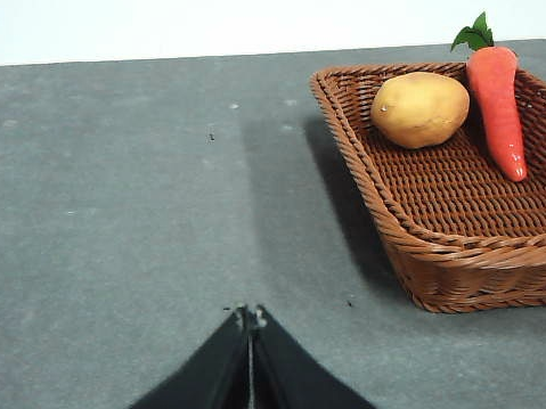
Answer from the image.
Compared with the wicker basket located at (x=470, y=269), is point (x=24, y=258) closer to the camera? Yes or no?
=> no
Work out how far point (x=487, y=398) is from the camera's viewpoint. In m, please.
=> about 0.251 metres
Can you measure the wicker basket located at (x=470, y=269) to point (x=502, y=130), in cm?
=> about 21.1 centimetres
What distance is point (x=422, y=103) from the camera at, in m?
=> about 0.415 metres
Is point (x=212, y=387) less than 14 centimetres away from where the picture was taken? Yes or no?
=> yes
